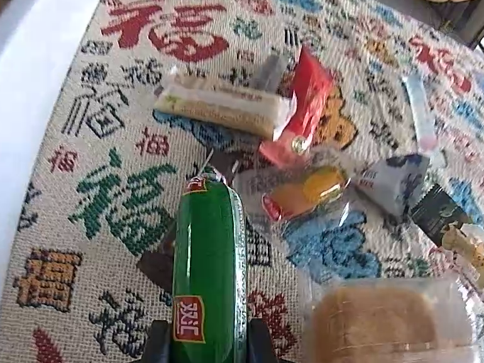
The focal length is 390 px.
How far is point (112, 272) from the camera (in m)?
0.210
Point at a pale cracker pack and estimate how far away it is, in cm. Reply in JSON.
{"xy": [224, 102], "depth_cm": 25.9}
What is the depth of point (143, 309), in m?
0.204
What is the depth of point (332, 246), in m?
0.252
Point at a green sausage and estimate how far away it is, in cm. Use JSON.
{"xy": [207, 304], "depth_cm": 10.8}
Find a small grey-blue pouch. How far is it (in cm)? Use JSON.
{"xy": [397, 178], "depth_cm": 25.5}
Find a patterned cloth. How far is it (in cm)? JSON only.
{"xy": [328, 8], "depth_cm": 42.9}
